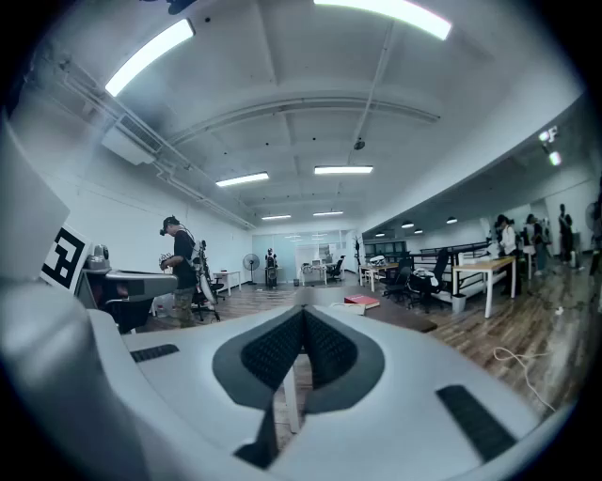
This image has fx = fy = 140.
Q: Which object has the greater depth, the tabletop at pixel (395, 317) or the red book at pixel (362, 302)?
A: the red book
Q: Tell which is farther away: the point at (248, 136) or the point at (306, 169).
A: the point at (306, 169)
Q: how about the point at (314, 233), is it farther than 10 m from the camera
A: no
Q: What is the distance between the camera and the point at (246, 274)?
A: 5.92 m
